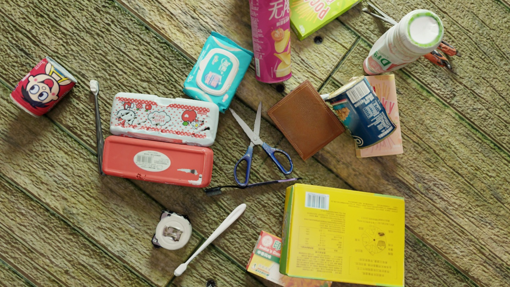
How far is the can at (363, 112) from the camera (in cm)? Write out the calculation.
Opposite edges: (343, 85), (378, 143)
Actual span across the view ≈ 12.0 cm
Span in the image = √((378 - 343)² + (143 - 85)²) = 68 px
Focal length ≈ 370 px
Depth = focal length · actual span / span in the image = 370 · 12.0 / 68 = 65.3 cm
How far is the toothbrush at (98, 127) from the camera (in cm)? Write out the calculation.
Opposite edges: (93, 80), (102, 175)
Actual span across the view ≈ 17.8 cm
Span in the image = √((102 - 93)² + (175 - 80)²) = 95 px
Depth = focal length · actual span / span in the image = 370 · 17.8 / 95 = 69.3 cm
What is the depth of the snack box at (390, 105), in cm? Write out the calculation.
Opposite edges: (372, 75), (379, 156)
Actual span across the view ≈ 15.7 cm
Span in the image = √((379 - 372)² + (156 - 75)²) = 81 px
Depth = focal length · actual span / span in the image = 370 · 15.7 / 81 = 71.7 cm
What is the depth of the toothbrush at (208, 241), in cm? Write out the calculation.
Opposite edges: (174, 275), (245, 204)
Actual span across the view ≈ 18.7 cm
Span in the image = √((245 - 174)² + (275 - 204)²) = 100 px
Depth = focal length · actual span / span in the image = 370 · 18.7 / 100 = 69.2 cm
